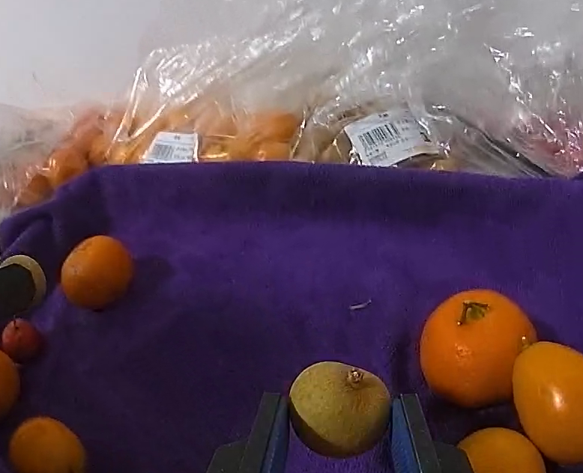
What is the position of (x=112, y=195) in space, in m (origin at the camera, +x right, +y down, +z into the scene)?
(-0.124, -0.030, 0.303)

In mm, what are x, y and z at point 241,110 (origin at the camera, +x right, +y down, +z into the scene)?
(-37, -91, 324)

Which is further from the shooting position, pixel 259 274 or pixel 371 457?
pixel 259 274

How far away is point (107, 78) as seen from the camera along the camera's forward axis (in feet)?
1.418

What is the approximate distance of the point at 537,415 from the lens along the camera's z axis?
0.373ft

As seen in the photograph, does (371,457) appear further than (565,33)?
No

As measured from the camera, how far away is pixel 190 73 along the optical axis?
1.151 feet

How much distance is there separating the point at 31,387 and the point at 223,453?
162mm

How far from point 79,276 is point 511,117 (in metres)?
0.254

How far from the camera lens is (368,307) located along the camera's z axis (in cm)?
20.0

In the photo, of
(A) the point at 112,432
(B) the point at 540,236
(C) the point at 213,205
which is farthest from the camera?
(C) the point at 213,205

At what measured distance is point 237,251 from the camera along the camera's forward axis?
0.256m

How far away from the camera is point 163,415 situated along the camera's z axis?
0.176m

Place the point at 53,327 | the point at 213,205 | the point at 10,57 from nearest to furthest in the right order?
the point at 53,327 → the point at 213,205 → the point at 10,57

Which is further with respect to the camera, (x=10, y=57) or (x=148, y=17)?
(x=10, y=57)

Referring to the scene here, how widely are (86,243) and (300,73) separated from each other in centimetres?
18.8

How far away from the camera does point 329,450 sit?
0.351 ft

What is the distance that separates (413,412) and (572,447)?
55mm

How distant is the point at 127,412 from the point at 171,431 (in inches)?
1.00

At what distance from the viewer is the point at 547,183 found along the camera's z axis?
0.202 metres

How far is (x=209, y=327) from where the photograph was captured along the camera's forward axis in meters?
0.212

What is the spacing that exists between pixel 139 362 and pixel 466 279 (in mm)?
156

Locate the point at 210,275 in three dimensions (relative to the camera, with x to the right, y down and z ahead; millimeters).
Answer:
(-43, 20, 243)
